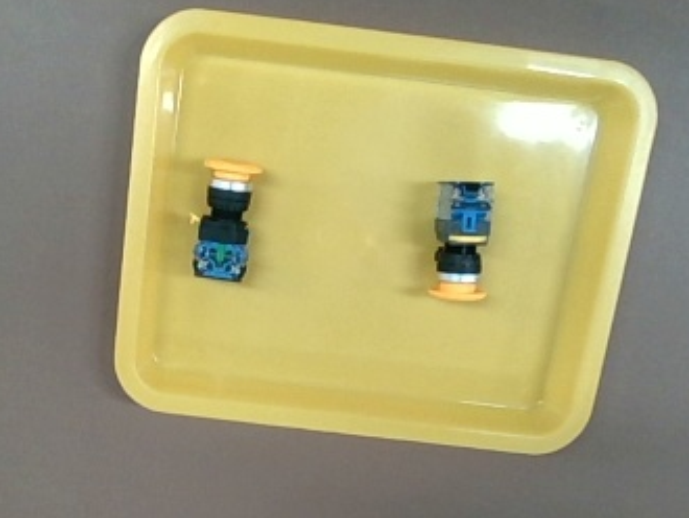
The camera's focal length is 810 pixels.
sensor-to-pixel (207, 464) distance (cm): 57.4
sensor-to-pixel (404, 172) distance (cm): 57.3
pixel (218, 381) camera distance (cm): 56.6
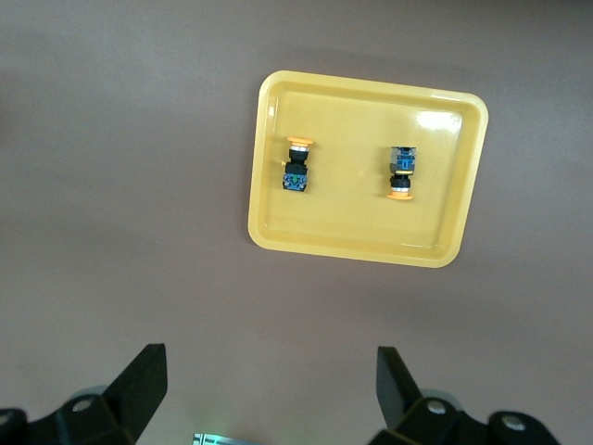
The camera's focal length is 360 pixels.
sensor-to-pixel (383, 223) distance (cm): 57.9
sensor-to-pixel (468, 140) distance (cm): 53.5
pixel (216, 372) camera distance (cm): 64.0
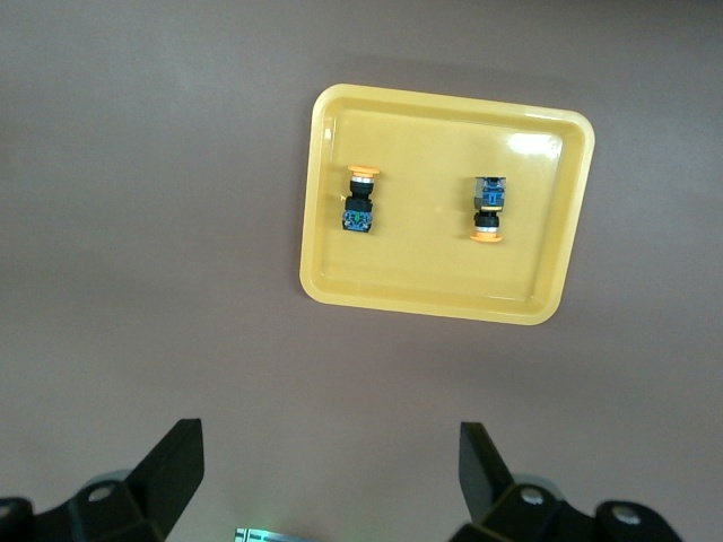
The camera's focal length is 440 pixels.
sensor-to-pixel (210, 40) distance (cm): 51.5
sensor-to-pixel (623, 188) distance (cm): 54.6
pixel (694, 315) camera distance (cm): 58.2
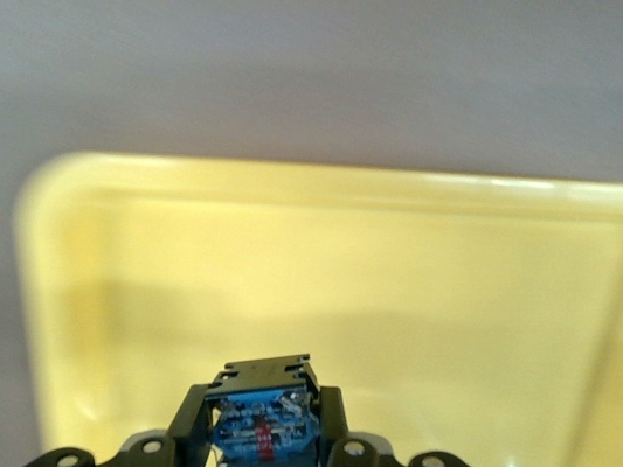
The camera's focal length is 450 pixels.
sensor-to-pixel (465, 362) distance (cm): 25.9
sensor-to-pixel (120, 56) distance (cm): 20.0
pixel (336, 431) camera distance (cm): 12.5
